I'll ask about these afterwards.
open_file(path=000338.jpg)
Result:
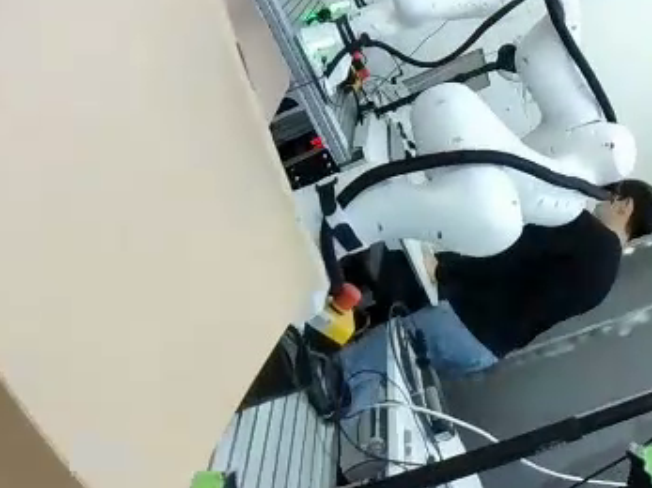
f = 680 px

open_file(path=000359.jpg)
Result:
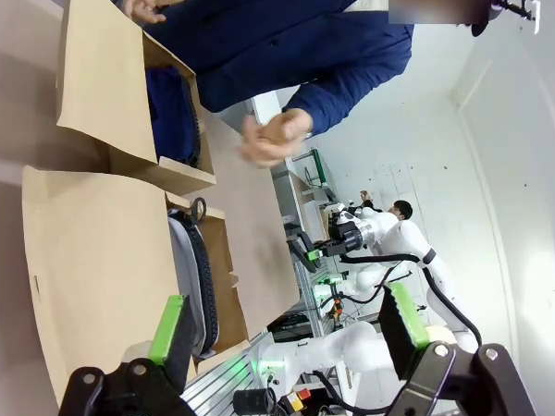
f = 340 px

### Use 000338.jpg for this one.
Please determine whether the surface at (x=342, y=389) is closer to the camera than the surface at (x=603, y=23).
Yep.

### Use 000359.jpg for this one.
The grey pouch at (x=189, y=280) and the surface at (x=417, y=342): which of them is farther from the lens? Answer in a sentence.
It's the grey pouch at (x=189, y=280).

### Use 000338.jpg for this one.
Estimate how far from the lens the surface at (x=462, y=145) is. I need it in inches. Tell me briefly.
33.7in.

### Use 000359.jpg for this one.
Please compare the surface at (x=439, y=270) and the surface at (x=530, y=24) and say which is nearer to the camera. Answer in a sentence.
Pretty sure it's the surface at (x=439, y=270).

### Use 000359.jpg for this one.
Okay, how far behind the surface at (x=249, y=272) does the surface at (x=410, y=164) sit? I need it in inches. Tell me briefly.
Close to 108.3in.

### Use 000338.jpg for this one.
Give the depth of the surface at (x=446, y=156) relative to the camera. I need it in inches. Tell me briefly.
Around 33.3in.

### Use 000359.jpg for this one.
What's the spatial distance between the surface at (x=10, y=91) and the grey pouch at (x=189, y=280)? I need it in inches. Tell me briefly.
About 13.6in, straight-line.

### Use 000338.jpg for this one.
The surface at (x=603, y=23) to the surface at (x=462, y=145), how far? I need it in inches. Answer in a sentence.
They're about 113.1in apart.

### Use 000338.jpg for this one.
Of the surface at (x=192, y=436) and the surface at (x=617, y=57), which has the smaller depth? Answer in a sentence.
The surface at (x=192, y=436) is closer to the camera.

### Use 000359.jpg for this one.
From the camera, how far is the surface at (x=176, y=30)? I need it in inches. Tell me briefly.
Around 24.7in.

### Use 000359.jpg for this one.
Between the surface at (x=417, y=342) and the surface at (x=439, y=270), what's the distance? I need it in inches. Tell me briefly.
Roughly 36.8in in a straight line.

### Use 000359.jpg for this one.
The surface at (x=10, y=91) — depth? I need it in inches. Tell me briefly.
11.4in from the camera.

